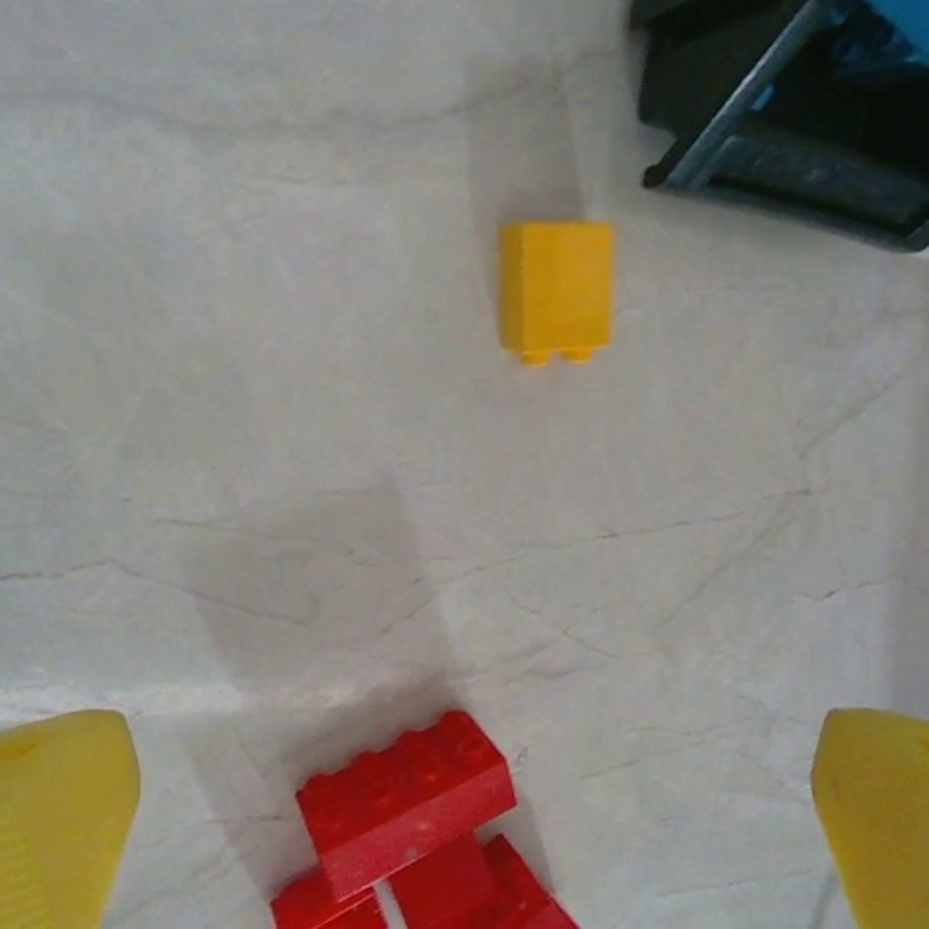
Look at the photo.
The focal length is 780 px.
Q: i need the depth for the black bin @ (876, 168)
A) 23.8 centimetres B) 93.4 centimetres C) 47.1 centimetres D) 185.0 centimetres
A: A) 23.8 centimetres
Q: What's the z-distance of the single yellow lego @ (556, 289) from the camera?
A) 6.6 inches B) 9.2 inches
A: B) 9.2 inches
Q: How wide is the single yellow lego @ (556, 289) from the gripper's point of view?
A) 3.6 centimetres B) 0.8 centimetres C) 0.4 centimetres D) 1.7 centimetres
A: A) 3.6 centimetres
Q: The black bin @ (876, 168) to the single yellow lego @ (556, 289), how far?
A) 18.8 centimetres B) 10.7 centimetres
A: B) 10.7 centimetres
